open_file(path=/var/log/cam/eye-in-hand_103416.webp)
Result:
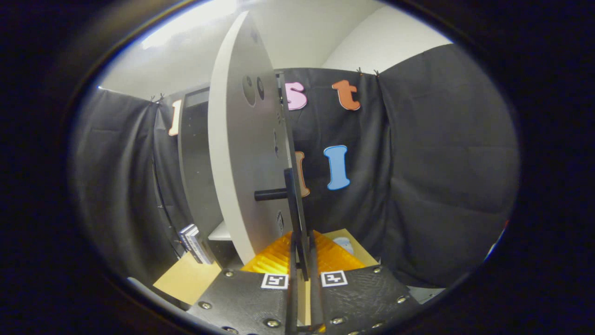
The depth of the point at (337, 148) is 0.861 metres.
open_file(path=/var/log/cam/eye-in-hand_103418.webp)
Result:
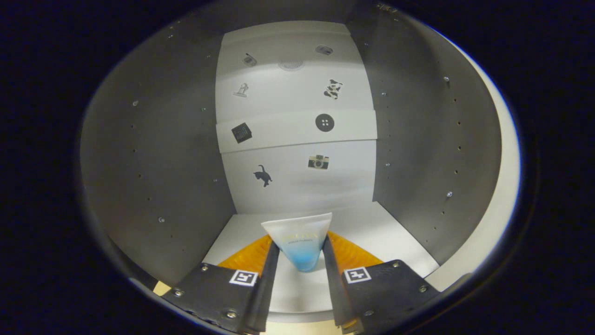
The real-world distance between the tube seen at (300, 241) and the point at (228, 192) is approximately 0.261 metres.
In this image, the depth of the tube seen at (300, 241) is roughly 0.112 metres.
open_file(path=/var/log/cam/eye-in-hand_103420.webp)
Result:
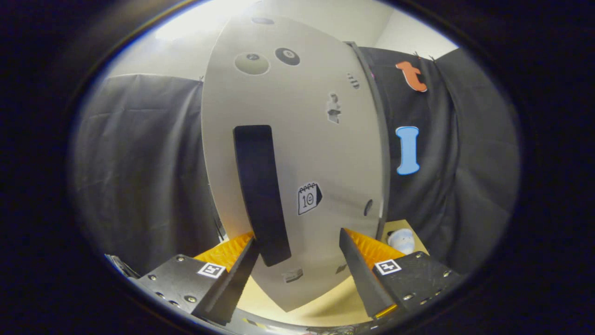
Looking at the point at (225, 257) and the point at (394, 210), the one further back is the point at (394, 210).
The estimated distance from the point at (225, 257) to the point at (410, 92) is 0.982 metres.
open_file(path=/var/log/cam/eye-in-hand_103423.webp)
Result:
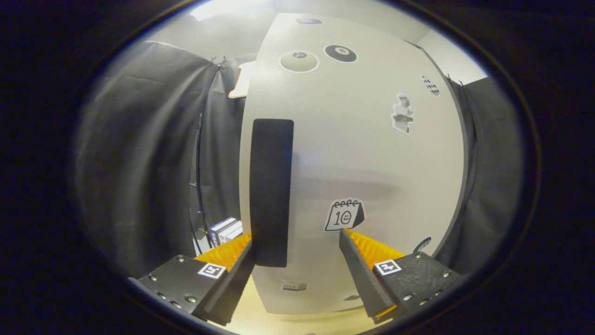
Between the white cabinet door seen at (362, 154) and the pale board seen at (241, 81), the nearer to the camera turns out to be the white cabinet door.
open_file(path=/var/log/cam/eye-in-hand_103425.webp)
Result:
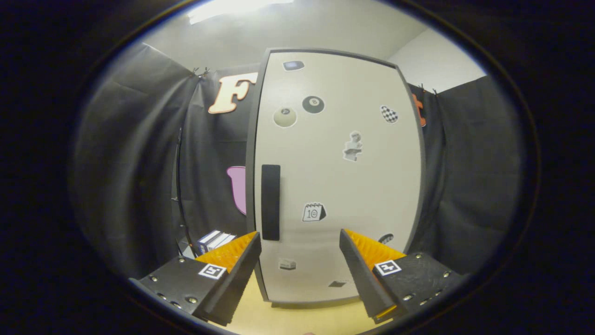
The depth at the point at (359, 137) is 0.247 metres.
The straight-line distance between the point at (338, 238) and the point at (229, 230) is 0.654 metres.
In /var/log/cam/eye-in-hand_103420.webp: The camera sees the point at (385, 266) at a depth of 0.066 metres.
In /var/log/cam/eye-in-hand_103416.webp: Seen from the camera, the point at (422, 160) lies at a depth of 0.652 metres.
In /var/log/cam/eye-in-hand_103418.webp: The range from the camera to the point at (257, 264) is 0.082 metres.
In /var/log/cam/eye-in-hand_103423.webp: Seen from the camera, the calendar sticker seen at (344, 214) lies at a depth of 0.143 metres.
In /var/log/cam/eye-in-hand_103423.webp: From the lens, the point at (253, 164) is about 0.110 metres away.
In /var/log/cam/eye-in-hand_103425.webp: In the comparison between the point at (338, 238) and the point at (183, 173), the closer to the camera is the point at (338, 238).
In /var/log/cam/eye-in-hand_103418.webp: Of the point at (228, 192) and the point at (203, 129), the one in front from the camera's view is the point at (203, 129).
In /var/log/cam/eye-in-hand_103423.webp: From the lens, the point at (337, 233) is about 0.144 metres away.
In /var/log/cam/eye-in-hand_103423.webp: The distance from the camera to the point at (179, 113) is 0.520 metres.
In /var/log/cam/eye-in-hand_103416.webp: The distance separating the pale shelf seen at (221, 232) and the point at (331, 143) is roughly 0.755 metres.
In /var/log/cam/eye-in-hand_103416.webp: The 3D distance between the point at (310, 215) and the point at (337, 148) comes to 0.495 metres.
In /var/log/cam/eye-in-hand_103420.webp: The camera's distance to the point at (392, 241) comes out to 0.554 metres.
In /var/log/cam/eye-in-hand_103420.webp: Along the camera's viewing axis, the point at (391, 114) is 0.625 metres out.
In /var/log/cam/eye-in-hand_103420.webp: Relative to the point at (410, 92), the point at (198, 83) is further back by 0.156 metres.
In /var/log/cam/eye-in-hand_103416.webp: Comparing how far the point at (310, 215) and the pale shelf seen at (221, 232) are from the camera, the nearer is the pale shelf seen at (221, 232).
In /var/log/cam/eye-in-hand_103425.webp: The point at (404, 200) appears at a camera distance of 0.251 metres.
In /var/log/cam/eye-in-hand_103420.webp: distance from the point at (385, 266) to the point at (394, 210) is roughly 0.878 metres
